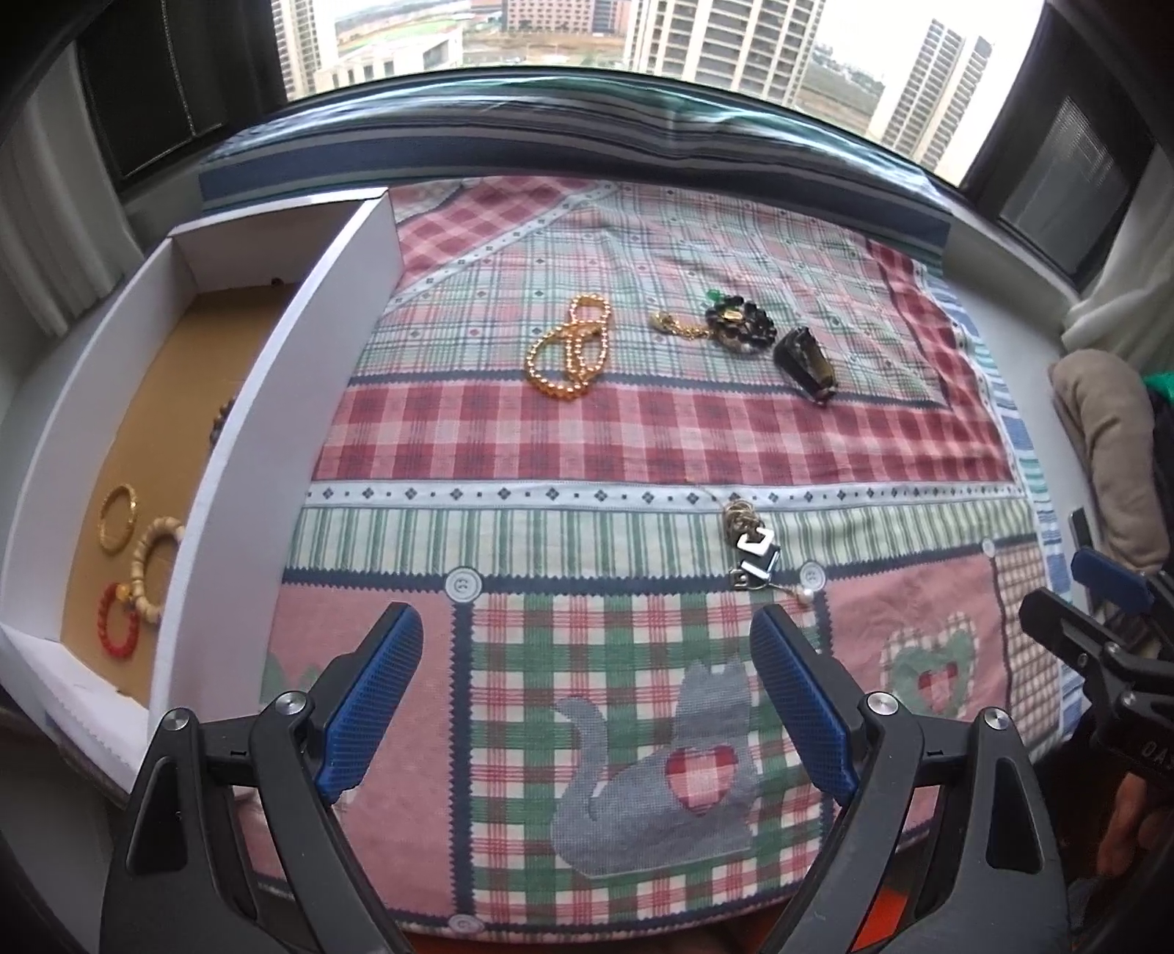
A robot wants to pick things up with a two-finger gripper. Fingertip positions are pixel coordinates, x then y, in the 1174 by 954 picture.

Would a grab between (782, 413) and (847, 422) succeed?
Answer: No

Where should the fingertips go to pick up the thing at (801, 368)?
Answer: [[763, 355], [836, 375]]

